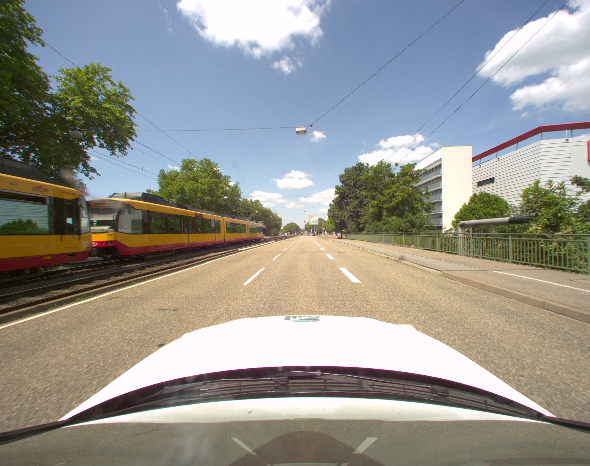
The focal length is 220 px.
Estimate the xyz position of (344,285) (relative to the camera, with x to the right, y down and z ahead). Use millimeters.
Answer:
(1285, 1512, 6302)

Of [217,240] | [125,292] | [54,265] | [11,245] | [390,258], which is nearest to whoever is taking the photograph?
[125,292]

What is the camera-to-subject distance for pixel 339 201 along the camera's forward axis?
46.2 metres

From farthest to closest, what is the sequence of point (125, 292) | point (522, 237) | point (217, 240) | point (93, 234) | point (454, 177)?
point (454, 177)
point (217, 240)
point (93, 234)
point (522, 237)
point (125, 292)

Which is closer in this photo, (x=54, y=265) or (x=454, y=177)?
(x=54, y=265)

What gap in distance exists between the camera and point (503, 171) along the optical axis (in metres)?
60.8

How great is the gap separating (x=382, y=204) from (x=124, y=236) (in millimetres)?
33874

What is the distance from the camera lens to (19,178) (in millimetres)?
6889

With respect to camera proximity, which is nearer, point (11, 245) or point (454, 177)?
point (11, 245)

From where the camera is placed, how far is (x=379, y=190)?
36.5m

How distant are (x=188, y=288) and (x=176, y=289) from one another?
1.02 feet

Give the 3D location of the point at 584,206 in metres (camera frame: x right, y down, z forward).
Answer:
(10.11, -0.89, 7.82)

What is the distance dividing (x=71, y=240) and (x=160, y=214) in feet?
18.1

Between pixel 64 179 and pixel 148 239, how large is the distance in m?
4.87

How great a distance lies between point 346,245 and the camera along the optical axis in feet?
80.1

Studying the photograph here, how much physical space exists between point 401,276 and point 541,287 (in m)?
3.21

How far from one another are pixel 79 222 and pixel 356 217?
41.1 meters

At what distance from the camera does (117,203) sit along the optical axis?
39.7ft

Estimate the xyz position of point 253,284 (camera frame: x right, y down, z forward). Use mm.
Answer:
(-1377, 1547, 6582)

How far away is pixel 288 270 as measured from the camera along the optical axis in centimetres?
880

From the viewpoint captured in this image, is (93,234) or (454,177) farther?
(454,177)

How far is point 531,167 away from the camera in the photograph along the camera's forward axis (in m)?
53.1

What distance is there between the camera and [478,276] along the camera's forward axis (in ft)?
21.6
